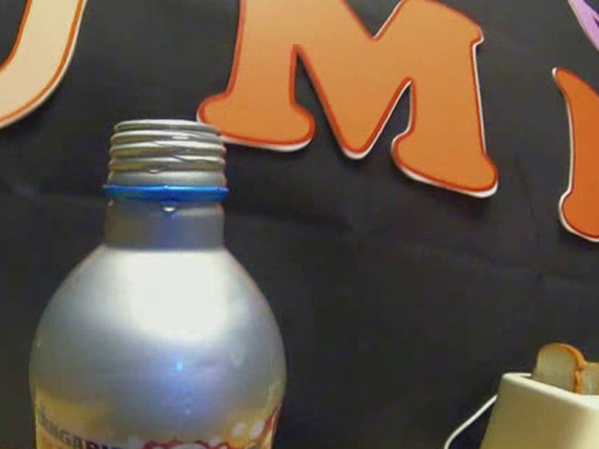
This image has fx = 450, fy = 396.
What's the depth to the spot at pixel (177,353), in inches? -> 3.1
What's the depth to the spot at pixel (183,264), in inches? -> 3.6
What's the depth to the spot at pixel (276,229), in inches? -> 15.6
